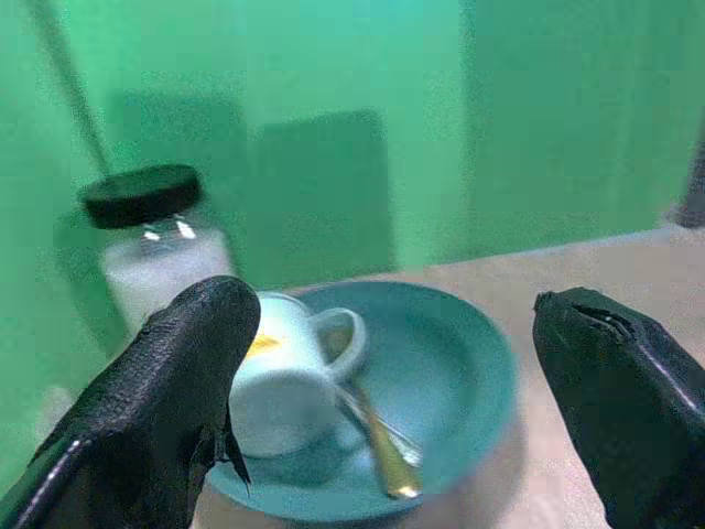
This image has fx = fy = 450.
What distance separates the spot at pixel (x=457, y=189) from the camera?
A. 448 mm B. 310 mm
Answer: A
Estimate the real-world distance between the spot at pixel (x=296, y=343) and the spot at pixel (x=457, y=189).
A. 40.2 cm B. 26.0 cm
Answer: B
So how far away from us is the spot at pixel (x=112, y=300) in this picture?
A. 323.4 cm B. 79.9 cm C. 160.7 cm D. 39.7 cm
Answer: D
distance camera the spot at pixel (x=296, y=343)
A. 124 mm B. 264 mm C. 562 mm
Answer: B
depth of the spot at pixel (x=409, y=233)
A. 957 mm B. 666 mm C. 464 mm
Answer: C
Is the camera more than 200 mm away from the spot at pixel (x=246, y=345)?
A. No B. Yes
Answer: A
